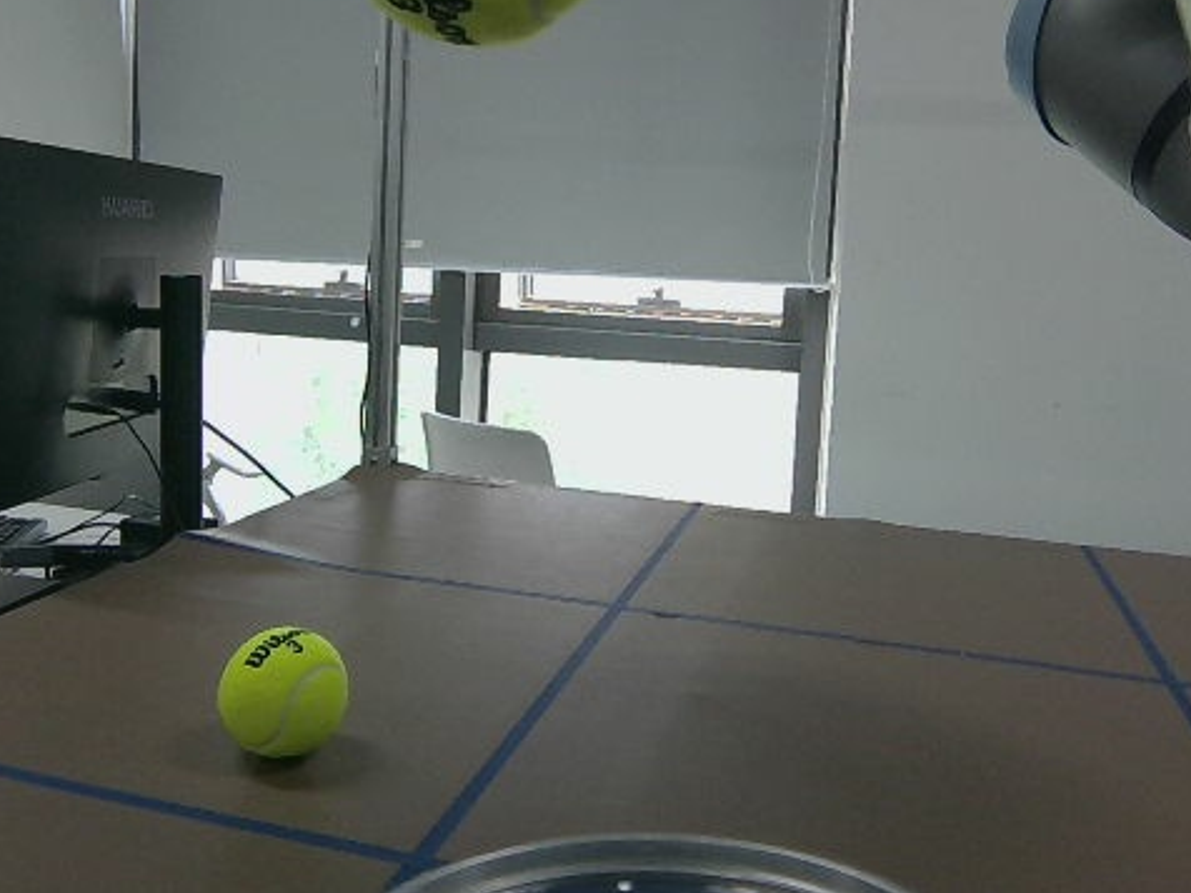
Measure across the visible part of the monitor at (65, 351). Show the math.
Physical size ≈ 31.9 cm
Endpoints: (56, 498), (79, 151)
Size in the image = √((79 - 56)² + (498 - 151)²) = 348 px
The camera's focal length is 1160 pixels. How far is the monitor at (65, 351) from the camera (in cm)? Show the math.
Distance from the camera = focal length · physical size / size in the image = 1160 · 31.9 / 348 = 106.3 cm
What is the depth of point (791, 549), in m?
1.11
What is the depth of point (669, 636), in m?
0.85
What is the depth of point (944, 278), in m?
2.41
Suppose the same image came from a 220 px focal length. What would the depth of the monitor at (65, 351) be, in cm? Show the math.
Distance from the camera = focal length · physical size / size in the image = 220 · 31.9 / 348 = 20.2 cm
